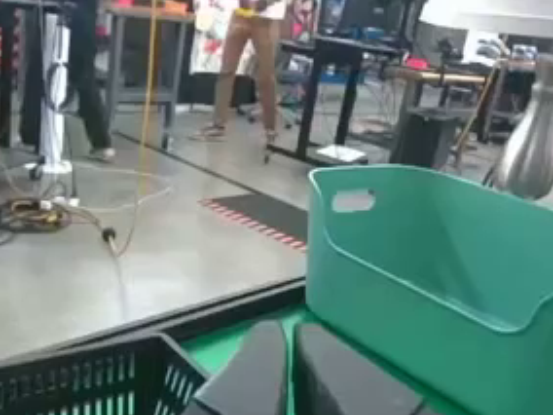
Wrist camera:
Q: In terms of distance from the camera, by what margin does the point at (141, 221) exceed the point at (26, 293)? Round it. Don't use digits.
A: Ninety-four centimetres
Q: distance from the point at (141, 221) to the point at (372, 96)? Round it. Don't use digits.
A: Two hundred eighty-nine centimetres
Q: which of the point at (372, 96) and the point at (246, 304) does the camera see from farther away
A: The point at (372, 96)
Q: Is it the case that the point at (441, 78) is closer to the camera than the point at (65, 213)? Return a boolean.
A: False
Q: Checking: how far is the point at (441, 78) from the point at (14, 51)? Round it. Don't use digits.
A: Two hundred fifty-one centimetres
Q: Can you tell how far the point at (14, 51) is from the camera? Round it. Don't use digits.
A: Three hundred thirty-two centimetres
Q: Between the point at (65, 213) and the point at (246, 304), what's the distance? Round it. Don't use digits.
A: Two hundred seventy-six centimetres
